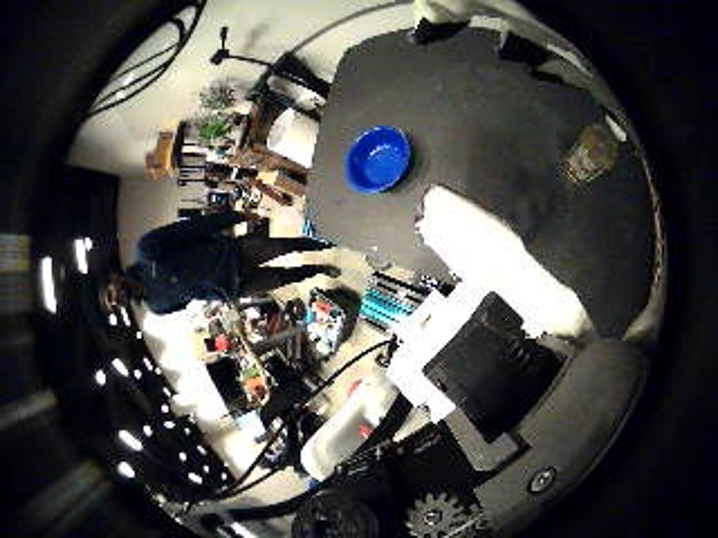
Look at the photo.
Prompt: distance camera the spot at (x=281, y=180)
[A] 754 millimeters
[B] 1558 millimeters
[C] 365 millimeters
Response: B

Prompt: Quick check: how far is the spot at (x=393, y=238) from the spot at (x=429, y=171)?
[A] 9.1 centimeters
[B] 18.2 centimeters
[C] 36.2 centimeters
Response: B

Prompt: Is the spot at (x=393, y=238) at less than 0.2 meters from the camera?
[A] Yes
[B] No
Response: B

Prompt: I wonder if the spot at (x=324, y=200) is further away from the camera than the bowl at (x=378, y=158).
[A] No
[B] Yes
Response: B

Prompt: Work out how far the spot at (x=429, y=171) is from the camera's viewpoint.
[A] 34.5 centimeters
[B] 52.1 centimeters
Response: A

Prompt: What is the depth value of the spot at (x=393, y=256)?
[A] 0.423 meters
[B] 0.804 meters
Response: A

